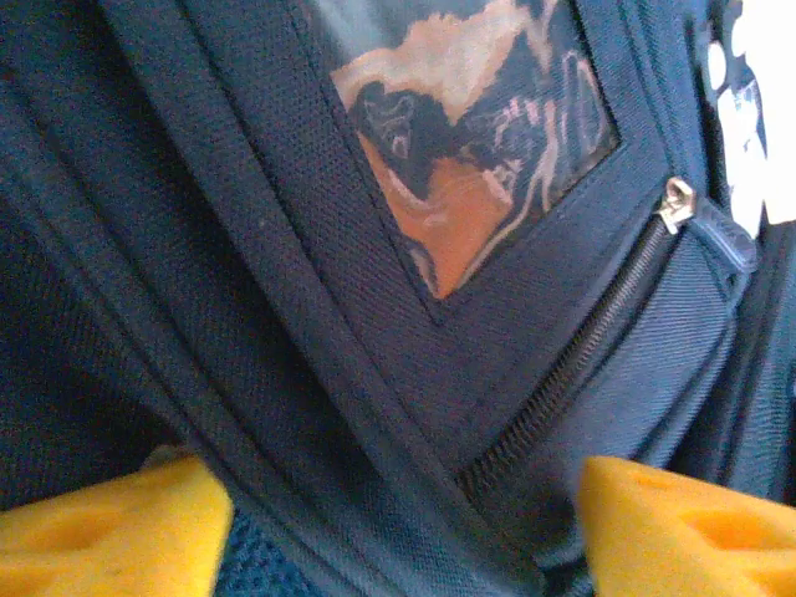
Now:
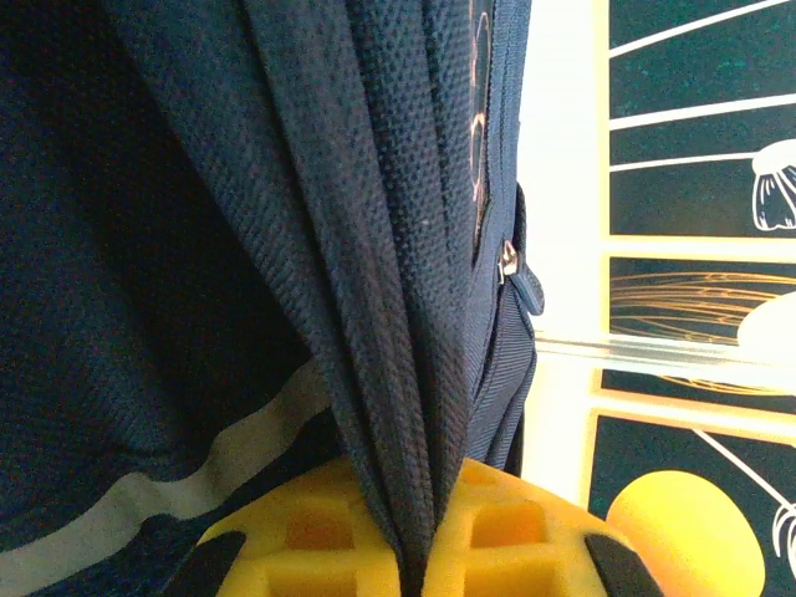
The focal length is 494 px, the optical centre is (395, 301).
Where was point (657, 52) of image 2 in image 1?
out of view
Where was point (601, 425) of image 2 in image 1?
out of view
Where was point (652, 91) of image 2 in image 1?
out of view
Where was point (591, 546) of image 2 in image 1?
on the gripper
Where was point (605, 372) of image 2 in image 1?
out of view
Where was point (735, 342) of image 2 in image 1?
out of view
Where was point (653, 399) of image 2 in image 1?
out of view
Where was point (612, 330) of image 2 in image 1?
out of view
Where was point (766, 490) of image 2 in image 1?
out of view
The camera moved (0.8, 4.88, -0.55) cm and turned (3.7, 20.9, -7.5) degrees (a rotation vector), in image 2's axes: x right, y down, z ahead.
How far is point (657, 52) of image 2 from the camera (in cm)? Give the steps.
Same point in image 1: out of view, so can't triangulate
Depth by eye ~ 37.3 cm
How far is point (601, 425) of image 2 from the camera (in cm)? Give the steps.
Same point in image 1: out of view, so can't triangulate
Depth by eye ~ 74.7 cm
